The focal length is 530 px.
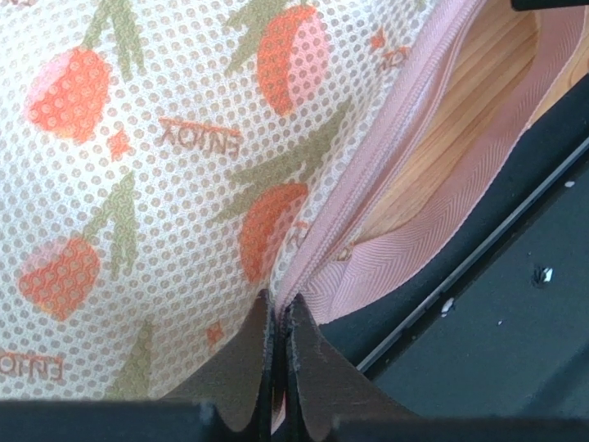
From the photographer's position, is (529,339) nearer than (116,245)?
No

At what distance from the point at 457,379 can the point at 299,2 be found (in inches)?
5.70

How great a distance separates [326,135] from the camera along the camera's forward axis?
15.2 cm

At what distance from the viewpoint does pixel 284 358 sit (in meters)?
0.101

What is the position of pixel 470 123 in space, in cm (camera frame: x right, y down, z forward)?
(6.9, -3.8, 21.2)

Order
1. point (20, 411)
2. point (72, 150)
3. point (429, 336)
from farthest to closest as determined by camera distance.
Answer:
point (429, 336), point (72, 150), point (20, 411)

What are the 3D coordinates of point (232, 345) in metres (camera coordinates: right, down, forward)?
(-0.012, 0.025, 0.103)

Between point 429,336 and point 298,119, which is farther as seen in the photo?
point 429,336

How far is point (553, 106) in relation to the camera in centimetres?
22.0

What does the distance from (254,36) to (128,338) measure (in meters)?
0.088

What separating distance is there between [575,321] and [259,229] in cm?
14.1

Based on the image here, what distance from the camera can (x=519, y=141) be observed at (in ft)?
0.710

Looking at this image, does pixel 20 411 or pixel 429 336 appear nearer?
pixel 20 411

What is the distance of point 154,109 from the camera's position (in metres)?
0.138

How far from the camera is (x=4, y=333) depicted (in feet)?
0.438

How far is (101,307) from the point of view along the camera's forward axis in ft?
0.444

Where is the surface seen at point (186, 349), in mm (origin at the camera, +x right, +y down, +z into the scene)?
(-29, 35, 143)

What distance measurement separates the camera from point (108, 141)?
135mm

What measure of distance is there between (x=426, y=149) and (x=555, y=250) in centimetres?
6.6

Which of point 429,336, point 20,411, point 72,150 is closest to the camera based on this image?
point 20,411

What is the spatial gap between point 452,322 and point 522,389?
0.038 metres

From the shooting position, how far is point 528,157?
0.711 ft
